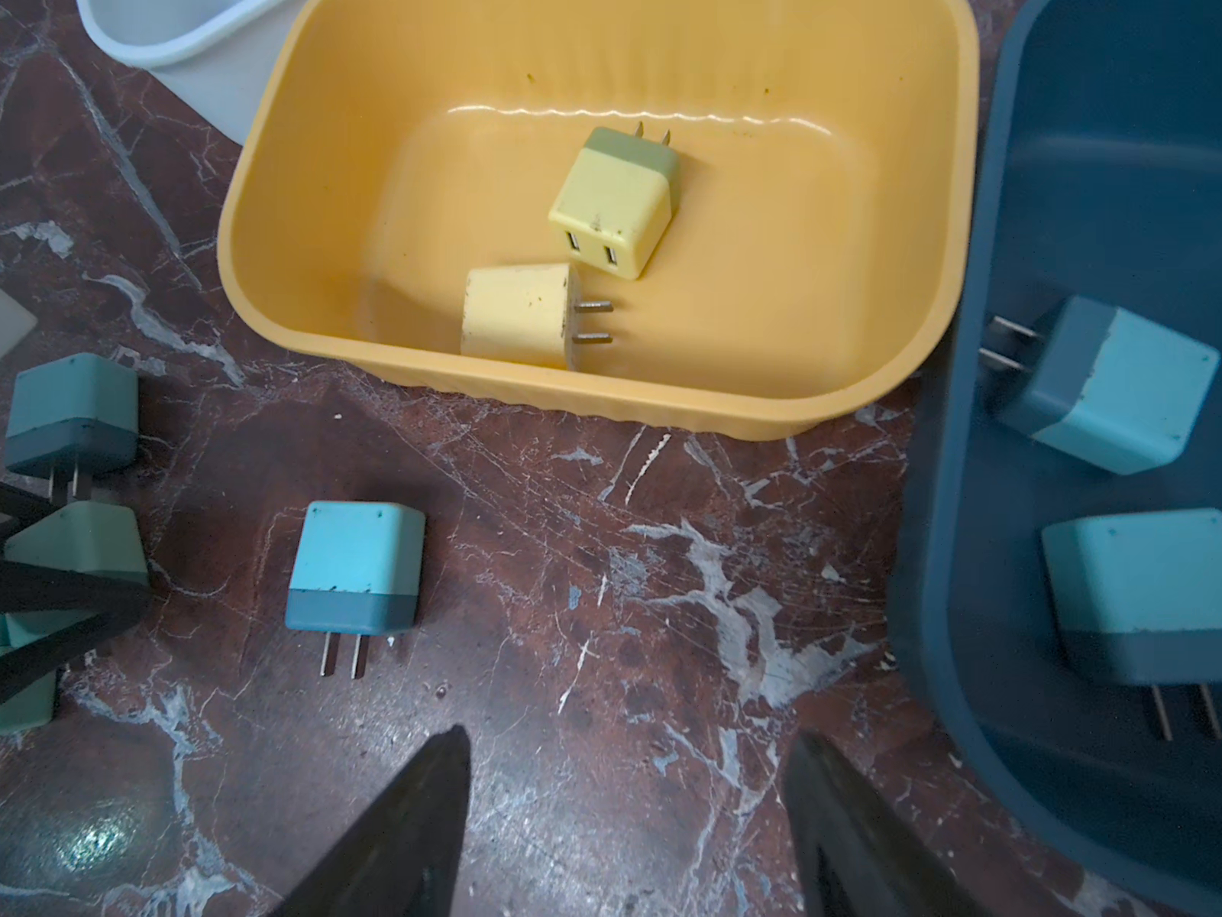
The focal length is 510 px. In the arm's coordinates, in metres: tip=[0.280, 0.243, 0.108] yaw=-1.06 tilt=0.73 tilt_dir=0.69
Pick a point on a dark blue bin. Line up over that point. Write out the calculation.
Dark blue bin: at (1178, 179)
Where the gripper would land: (669, 680)
Gap right in the picture ≈ 0.198 m
Gap up in the picture ≈ 0.174 m
Picture right, in the arm's axes = (cos(yaw), sin(yaw)) = (cos(-1.06), sin(-1.06)) = (0.489, -0.872)
Picture up, in the arm's axes = (-sin(yaw), cos(yaw)) = (0.872, 0.489)
Move = gap right * picture right + gap up * picture up = 0.198 * (0.489, -0.872) + 0.174 * (0.872, 0.489) = (0.249, -0.088) m
Target = tip + move = (0.280, 0.243) + (0.249, -0.088) = (0.529, 0.155) m
Distance to move = sqrt(0.249^2 + (-0.088)^2) = 0.264 m
Lined up before moving (within 0.02 m)? 0.264 >= 0.02, so no
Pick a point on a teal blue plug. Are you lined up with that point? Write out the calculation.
Teal blue plug: at (358, 558)
Where the gripper would land: (669, 680)
Gap right in the picture ≈ -0.113 m
Gap up in the picture ≈ 0.039 m
Picture right, in the arm's axes = (cos(yaw), sin(yaw)) = (cos(-1.06), sin(-1.06)) = (0.489, -0.872)
Picture up, in the arm's axes = (-sin(yaw), cos(yaw)) = (0.872, 0.489)
Move = gap right * picture right + gap up * picture up = -0.113 * (0.489, -0.872) + 0.039 * (0.872, 0.489) = (-0.021, 0.118) m
Target = tip + move = (0.280, 0.243) + (-0.021, 0.118) = (0.259, 0.361) m
Distance to move = sqrt((-0.021)^2 + 0.118^2) = 0.120 m
Lined up (within 0.02 m)? 0.120 >= 0.02, so no
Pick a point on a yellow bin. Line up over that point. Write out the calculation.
Yellow bin: at (429, 112)
Where the gripper would land: (669, 680)
Gap right in the picture ≈ -0.112 m
Gap up in the picture ≈ 0.242 m
Picture right, in the arm's axes = (cos(yaw), sin(yaw)) = (cos(-1.06), sin(-1.06)) = (0.489, -0.872)
Picture up, in the arm's axes = (-sin(yaw), cos(yaw)) = (0.872, 0.489)
Move = gap right * picture right + gap up * picture up = -0.112 * (0.489, -0.872) + 0.242 * (0.872, 0.489) = (0.156, 0.216) m
Target = tip + move = (0.280, 0.243) + (0.156, 0.216) = (0.436, 0.459) m
Distance to move = sqrt(0.156^2 + 0.216^2) = 0.266 m
Lined up before moving (within 0.02 m)? 0.266 >= 0.02, so no
